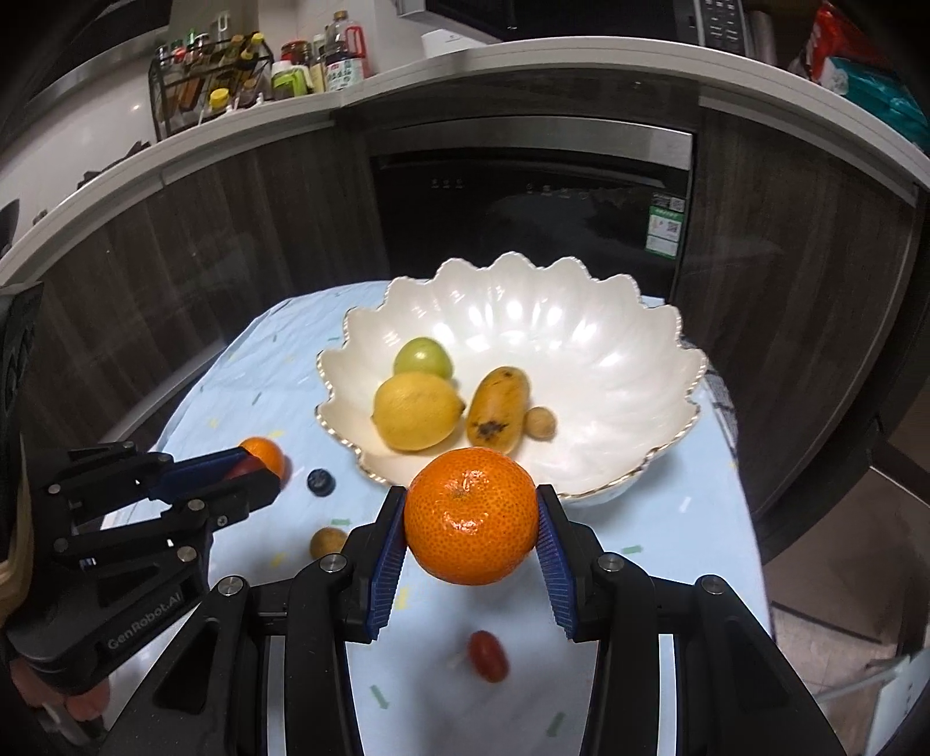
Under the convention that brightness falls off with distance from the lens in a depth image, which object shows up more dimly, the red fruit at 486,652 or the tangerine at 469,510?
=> the red fruit
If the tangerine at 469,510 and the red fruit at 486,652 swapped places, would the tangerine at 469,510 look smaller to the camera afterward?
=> yes
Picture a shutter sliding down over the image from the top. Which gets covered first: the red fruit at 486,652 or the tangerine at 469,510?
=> the tangerine
